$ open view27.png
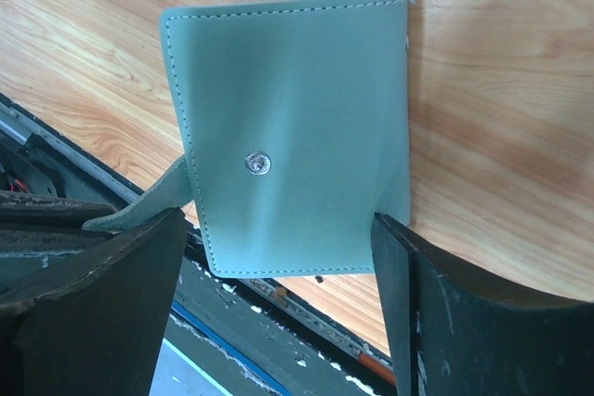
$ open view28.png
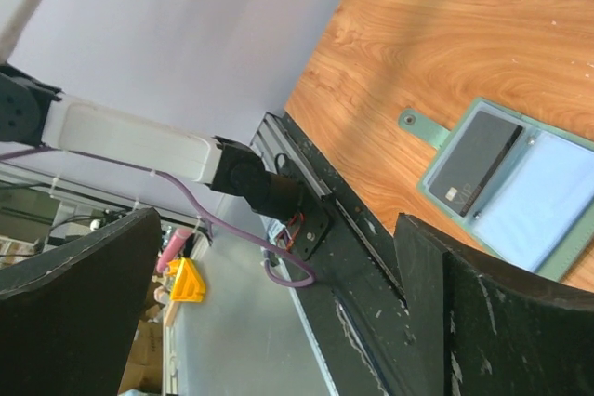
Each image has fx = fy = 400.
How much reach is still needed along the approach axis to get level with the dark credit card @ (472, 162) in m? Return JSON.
{"result_m": 0.142}
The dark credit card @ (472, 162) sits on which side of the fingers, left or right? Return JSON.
{"result": "right"}
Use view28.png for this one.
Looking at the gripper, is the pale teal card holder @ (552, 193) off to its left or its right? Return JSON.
{"result": "right"}
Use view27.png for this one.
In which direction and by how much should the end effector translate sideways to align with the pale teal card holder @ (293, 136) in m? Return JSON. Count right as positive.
{"right_m": 0.006}
